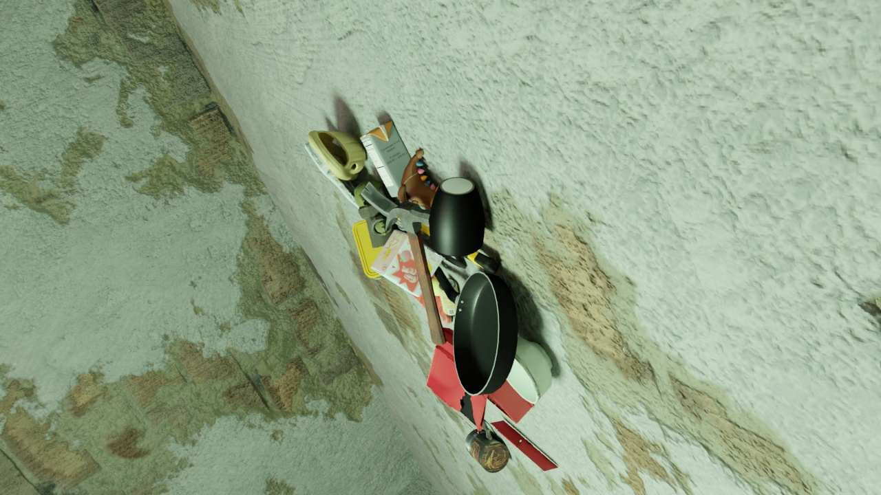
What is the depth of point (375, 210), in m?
1.283
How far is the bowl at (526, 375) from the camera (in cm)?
106.4
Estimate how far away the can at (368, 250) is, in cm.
145.3
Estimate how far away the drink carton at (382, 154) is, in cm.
112.6
